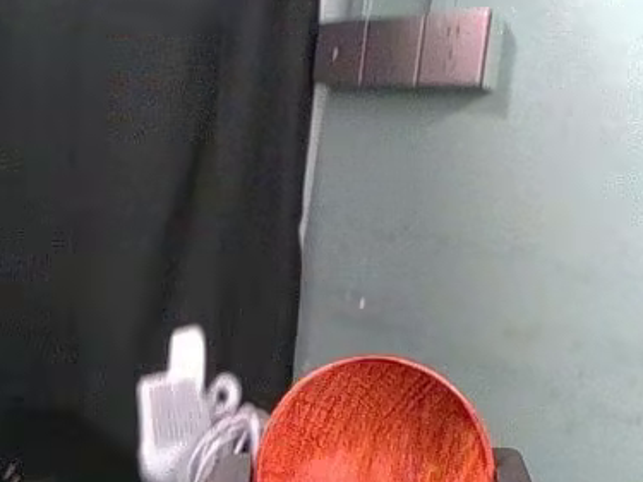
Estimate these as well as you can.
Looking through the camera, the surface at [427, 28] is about 79.0 cm away.
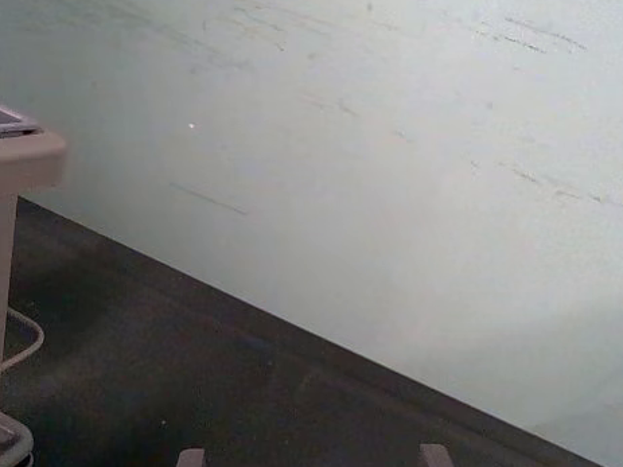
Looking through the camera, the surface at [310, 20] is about 64.0 cm away.
